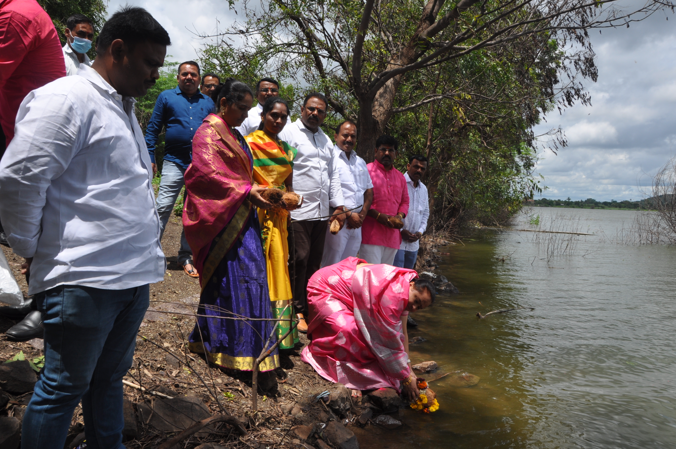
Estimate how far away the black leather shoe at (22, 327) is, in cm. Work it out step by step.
Edges: (6, 332), (43, 332)
Physical span parallel to the image plane ≈ 21.8 cm
Span in the image = 43 - 6 = 37 px
Focal length ≈ 450 px
Depth = focal length * physical span / span in the image = 450 * 21.8 / 37 = 265.1 cm
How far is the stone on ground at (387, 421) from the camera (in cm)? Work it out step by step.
Edges: (375, 417), (398, 426)
Physical span parallel to the image plane ≈ 17.9 cm
Span in the image = sqrt((398 - 375)^2 + (426 - 417)^2) = 25 px
Depth = focal length * physical span / span in the image = 450 * 17.9 / 25 = 322.2 cm
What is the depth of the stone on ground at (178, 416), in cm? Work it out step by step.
Edges: (139, 420), (211, 414)
Physical span parallel to the image plane ≈ 38.7 cm
Span in the image = sqrt((211 - 139)^2 + (420 - 414)^2) = 72 px
Depth = focal length * physical span / span in the image = 450 * 38.7 / 72 = 241.9 cm
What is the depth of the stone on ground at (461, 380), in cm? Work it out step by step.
Edges: (445, 379), (479, 379)
Physical span parallel to the image plane ≈ 30.6 cm
Span in the image = 479 - 445 = 34 px
Depth = focal length * physical span / span in the image = 450 * 30.6 / 34 = 405.0 cm
